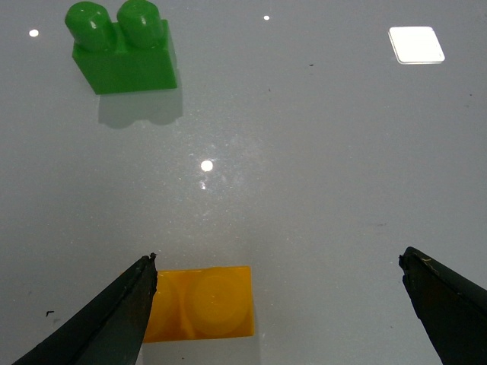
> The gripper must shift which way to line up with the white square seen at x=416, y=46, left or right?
right
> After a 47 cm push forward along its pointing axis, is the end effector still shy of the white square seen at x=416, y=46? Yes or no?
No.
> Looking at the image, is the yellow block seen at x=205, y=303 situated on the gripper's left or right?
left
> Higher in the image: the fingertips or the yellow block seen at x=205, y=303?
The fingertips.
